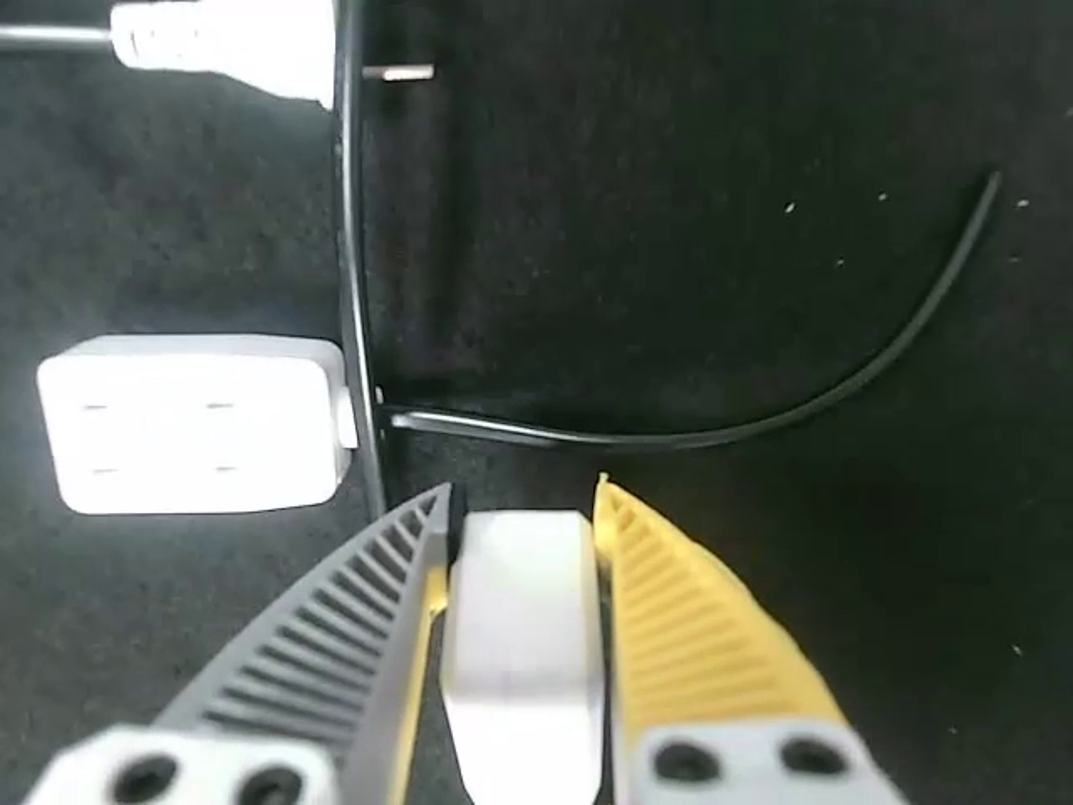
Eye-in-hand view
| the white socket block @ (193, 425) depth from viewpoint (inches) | 5 |
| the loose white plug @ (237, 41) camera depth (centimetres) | 13 |
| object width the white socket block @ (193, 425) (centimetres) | 3 |
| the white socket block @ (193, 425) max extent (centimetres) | 5 |
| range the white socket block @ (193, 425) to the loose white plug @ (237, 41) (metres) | 0.06 |
